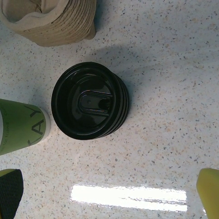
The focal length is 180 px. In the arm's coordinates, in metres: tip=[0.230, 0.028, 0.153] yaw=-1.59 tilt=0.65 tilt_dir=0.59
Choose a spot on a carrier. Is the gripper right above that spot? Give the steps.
Carrier: pixel (50, 20)
Spot straight below the gripper: (153, 144)
Error right in the image ≈ -0.083 m
Error up in the image ≈ 0.131 m
Image right, in the arm's axes = (cos(yaw), sin(yaw)) = (cos(-1.59), sin(-1.59)) = (-0.019, -1.000)
Image up, in the arm's axes = (-sin(yaw), cos(yaw)) = (1.000, -0.019)
Move = error right · image right + error up · image up = -0.083 · (-0.019, -1.000) + 0.131 · (1.000, -0.019) = (0.133, 0.081) m
Target = tip + move = (0.230, 0.028) + (0.133, 0.081) = (0.363, 0.109) m
Length of the move = √(0.133² + 0.081²) = 0.156 m
Lined up (within 0.02 m)? 0.156 ≥ 0.02, so no
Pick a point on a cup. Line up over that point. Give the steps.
Cup: pixel (9, 132)
Spot straight below the gripper: (153, 144)
Error right in the image ≈ -0.155 m
Error up in the image ≈ 0.016 m
Image right, in the arm's axes = (cos(yaw), sin(yaw)) = (cos(-1.59), sin(-1.59)) = (-0.019, -1.000)
Image up, in the arm's axes = (-sin(yaw), cos(yaw)) = (1.000, -0.019)
Move = error right · image right + error up · image up = -0.155 · (-0.019, -1.000) + 0.016 · (1.000, -0.019) = (0.019, 0.155) m
Target = tip + move = (0.230, 0.028) + (0.019, 0.155) = (0.249, 0.183) m
Length of the move = √(0.019² + 0.155²) = 0.156 m
Lined up to begin with (within 0.02 m)? 0.156 ≥ 0.02, so no
